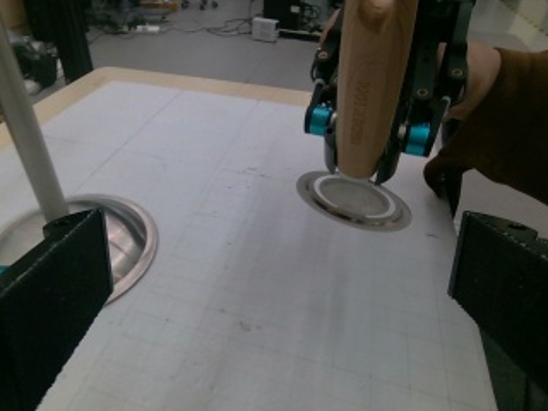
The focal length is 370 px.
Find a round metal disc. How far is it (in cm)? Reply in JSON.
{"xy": [355, 201], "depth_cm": 38.2}
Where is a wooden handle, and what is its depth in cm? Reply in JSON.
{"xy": [377, 28], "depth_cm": 12.2}
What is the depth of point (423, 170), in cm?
43.0
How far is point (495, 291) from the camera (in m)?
0.080
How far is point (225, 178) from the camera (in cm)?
40.5
